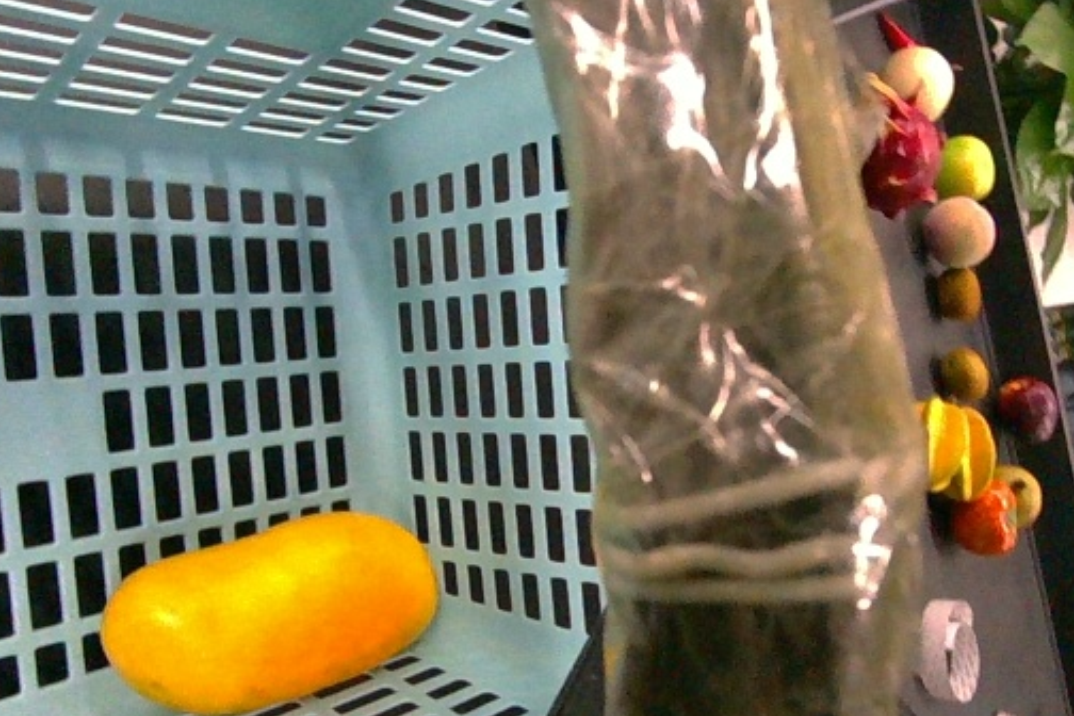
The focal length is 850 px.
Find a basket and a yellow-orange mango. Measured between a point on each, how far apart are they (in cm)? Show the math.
Basket: pixel (148, 286), depth: about 29.9 cm
Yellow-orange mango: pixel (269, 608), depth: about 28.2 cm
Gap across the image: about 12.0 cm
Depth gap = 29.9 - 28.2 = 1.7 cm
Distance = sqrt(gap across the image^2 + depth gap^2) = sqrt(12.0^2 + 1.7^2) = 12.1 cm
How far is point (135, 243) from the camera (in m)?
0.296
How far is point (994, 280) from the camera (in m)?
1.182
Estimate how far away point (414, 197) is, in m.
0.339
